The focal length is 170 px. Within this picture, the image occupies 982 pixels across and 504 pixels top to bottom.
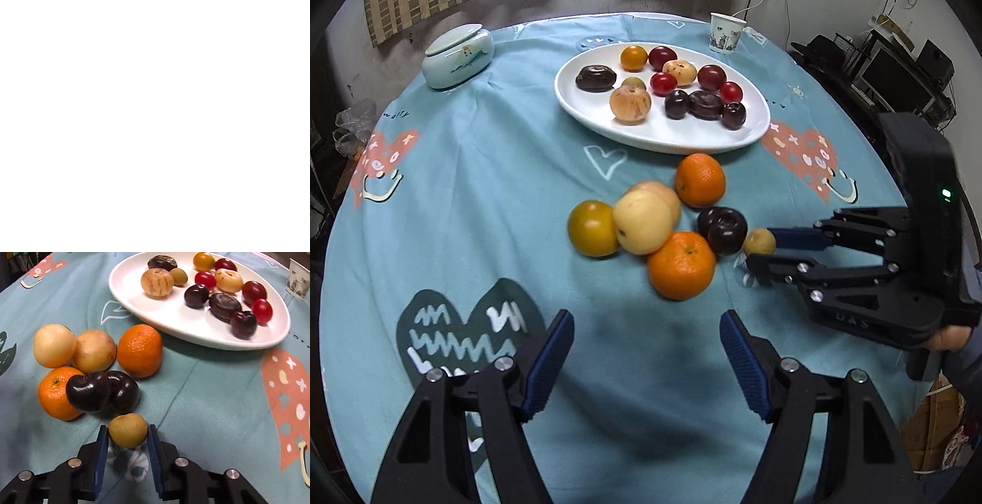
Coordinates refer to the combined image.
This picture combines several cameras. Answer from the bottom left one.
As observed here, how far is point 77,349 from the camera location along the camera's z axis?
0.140 metres

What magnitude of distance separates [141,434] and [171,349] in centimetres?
9.3

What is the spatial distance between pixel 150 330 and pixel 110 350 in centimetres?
4.2

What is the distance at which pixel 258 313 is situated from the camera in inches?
6.89

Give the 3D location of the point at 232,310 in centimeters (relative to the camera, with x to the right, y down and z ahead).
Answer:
(8.9, -7.5, 16.9)

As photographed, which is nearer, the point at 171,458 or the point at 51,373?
the point at 171,458

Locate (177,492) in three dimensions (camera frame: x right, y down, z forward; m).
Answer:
(0.012, 0.050, 0.064)

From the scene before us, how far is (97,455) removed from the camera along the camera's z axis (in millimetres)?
81

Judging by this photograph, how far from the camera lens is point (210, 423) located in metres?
0.135

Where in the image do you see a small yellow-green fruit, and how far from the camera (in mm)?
(128, 430), 106 mm

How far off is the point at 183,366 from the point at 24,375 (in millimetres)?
177

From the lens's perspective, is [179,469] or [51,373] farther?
[51,373]

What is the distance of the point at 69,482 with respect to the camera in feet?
0.185

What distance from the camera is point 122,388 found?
4.79 inches

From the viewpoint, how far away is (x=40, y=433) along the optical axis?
0.126 m

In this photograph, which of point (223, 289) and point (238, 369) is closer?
point (238, 369)

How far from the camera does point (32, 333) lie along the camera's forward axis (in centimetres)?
18.7

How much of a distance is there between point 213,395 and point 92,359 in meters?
0.111
